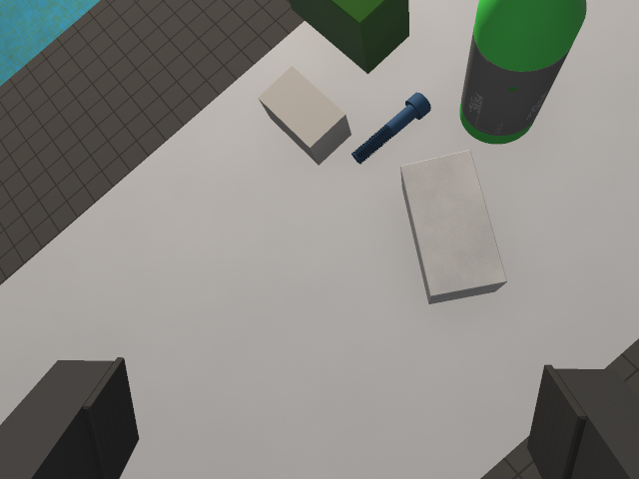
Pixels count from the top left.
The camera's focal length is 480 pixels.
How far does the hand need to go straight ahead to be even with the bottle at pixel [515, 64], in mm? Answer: 212 millimeters
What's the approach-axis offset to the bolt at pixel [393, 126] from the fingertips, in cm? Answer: 30.2 centimeters
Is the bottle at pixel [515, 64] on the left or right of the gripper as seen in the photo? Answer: Right
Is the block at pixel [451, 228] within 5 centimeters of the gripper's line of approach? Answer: No
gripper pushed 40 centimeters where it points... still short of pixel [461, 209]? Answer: No
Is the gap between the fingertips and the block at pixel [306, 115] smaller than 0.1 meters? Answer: No
